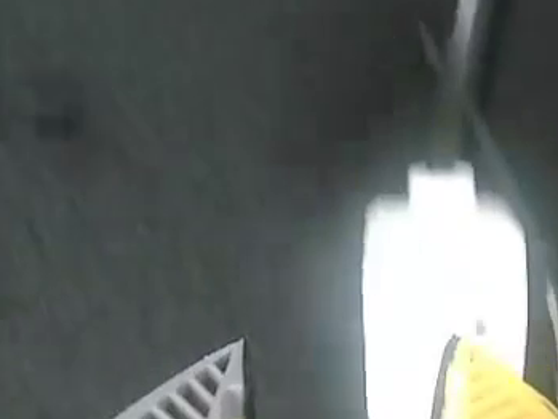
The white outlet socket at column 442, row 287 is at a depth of 139 mm.
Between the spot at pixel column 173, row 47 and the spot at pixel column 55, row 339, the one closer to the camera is the spot at pixel column 173, row 47.
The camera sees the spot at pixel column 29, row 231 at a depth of 136 mm.
